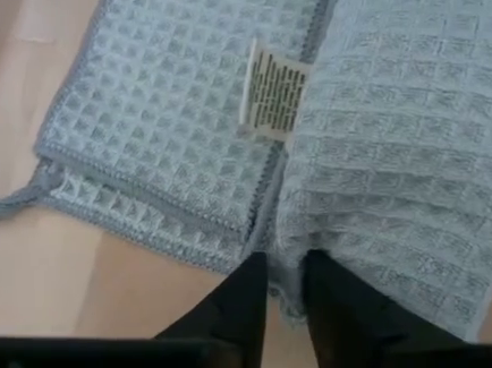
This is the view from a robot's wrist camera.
Prompt: How far must the end effector travel sideways and vertically to aim directly at the small white tag?
A) left 0.3 centimeters and down 5.4 centimeters
B) left 0.3 centimeters and up 5.4 centimeters
Response: B) left 0.3 centimeters and up 5.4 centimeters

Prompt: Report the distance the small white tag lies ahead of the fingertips along the gripper's heading. Give it in cm.
Response: 2.3 centimeters

